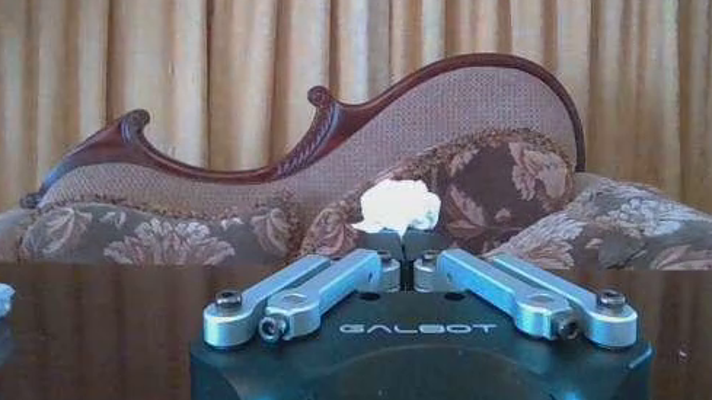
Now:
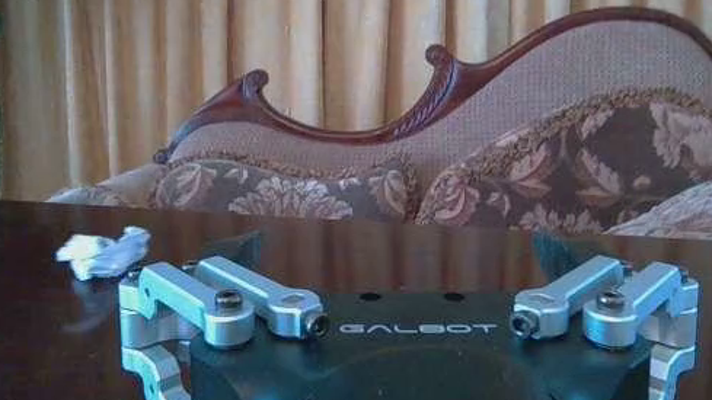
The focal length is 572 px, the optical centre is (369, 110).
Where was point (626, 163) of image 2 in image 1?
[489, 197]
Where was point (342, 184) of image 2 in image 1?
[225, 224]
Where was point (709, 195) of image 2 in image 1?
[556, 225]
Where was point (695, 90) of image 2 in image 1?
[548, 130]
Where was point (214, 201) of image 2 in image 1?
[88, 246]
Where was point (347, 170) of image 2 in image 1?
[229, 210]
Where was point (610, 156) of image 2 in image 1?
[476, 191]
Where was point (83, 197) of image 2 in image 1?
out of view
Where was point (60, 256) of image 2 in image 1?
out of view
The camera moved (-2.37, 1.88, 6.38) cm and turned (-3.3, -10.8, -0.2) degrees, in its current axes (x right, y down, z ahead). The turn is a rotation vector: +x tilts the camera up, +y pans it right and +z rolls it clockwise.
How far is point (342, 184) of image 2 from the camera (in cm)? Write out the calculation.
In image 1: (225, 224)
Lens distortion: small
Corrected for the turn = (225, 224) rotated by (3.3, 10.8, 0.2) degrees = (336, 187)
Parallax in x = 336 - 342 = -6 px, too small to triangulate
Depth ≈ 152.2 cm
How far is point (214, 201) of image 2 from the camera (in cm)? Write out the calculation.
In image 1: (88, 246)
Lens distortion: small
Corrected for the turn = (88, 246) rotated by (3.3, 10.8, 0.2) degrees = (214, 203)
Parallax in y = 203 - 201 = 2 px, too small to triangulate
Depth ≈ 148.1 cm
